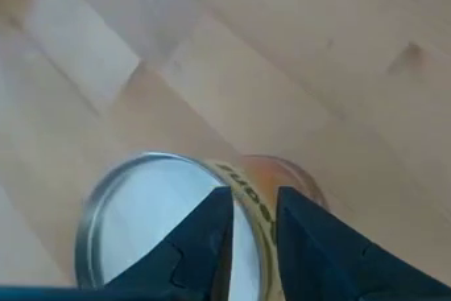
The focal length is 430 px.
how far do I still have to push forward to be even with the can near <152, 190>
Report lengths in millimetres.
35 mm

need to line the fingers up with the can near <152, 190>, which way, left or right?
left

